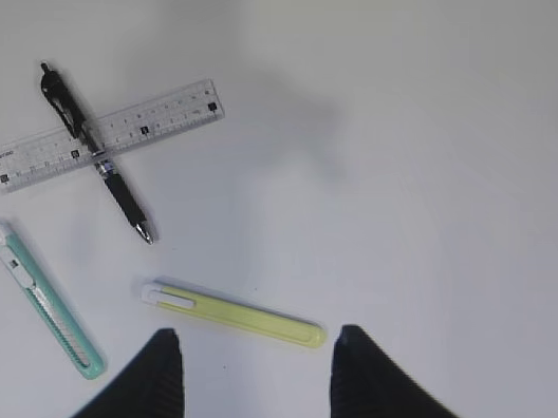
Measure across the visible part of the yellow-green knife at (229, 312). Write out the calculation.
True span ≈ 12.9 cm
Opposite edges: (142, 289), (324, 338)
Span in pixels = sqrt((324 - 142)^2 + (338 - 289)^2) = 188 px
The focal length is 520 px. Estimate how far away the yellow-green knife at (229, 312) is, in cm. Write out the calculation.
Distance from the camera = focal length * true span / span in pixels = 520 * 12.9 / 188 = 35.7 cm
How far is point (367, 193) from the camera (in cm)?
35.6
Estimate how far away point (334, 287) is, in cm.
35.8
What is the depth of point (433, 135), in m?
0.353
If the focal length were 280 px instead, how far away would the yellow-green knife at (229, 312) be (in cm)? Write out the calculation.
Distance from the camera = focal length * true span / span in pixels = 280 * 12.9 / 188 = 19.2 cm
